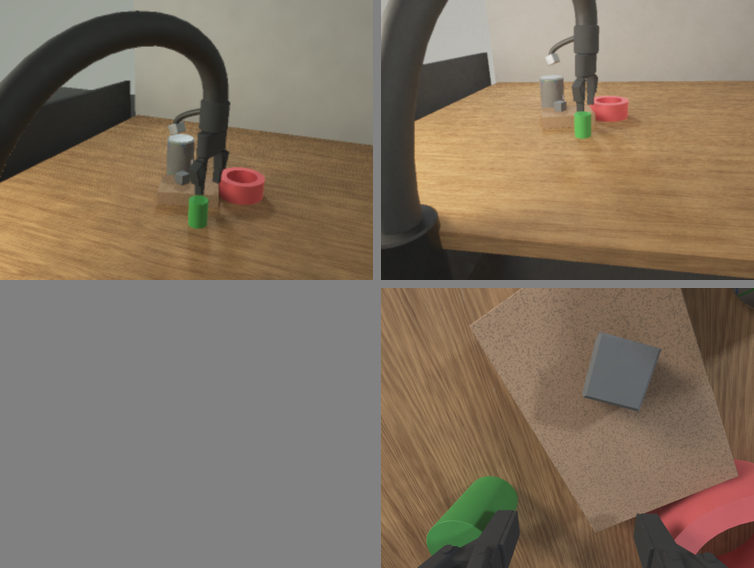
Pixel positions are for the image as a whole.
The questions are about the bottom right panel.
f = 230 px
Q1. How far away is the box located at <599, 436> from the hand's fingertips in cm?
A1. About 5.2 centimeters from the box located at <599, 436>.

